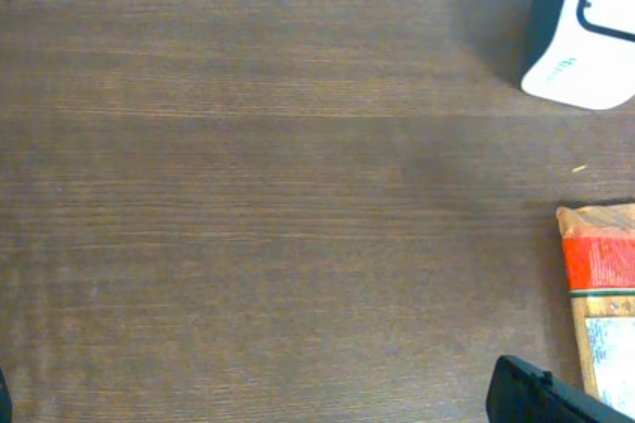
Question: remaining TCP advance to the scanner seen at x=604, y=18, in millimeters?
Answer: Approx. 330 millimeters.

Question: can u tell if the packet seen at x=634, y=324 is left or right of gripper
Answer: The packet seen at x=634, y=324? right.

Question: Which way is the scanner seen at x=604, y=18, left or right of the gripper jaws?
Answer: For the scanner seen at x=604, y=18, it's right.

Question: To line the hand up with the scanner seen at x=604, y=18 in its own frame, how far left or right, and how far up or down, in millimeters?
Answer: Shift 270 millimeters to the right and 44 millimeters up.

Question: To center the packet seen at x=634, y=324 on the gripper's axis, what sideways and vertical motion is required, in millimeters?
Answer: The in-plane displacement from the gripper axis to the packet seen at x=634, y=324 amounts to 280 millimeters to the right and 156 millimeters down.

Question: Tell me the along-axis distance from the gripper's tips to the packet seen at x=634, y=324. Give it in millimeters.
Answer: 212 millimeters from the fingertips.

